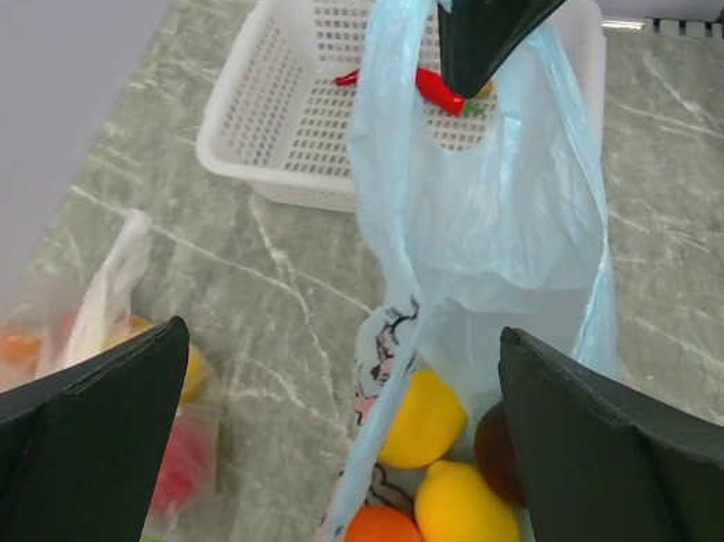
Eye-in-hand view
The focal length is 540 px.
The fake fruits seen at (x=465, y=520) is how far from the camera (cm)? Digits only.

37.1

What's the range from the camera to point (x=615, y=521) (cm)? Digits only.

7.9

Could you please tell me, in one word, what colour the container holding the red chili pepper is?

White

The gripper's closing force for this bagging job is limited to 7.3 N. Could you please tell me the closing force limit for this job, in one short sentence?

The closing force limit is 7.3 N.

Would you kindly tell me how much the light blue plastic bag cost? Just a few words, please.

The photo can't show that.

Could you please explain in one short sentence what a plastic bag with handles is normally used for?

It is normally used for carrying groceries or other items.

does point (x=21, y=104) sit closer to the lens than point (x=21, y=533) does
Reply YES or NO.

NO

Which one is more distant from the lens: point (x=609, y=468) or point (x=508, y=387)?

point (x=508, y=387)

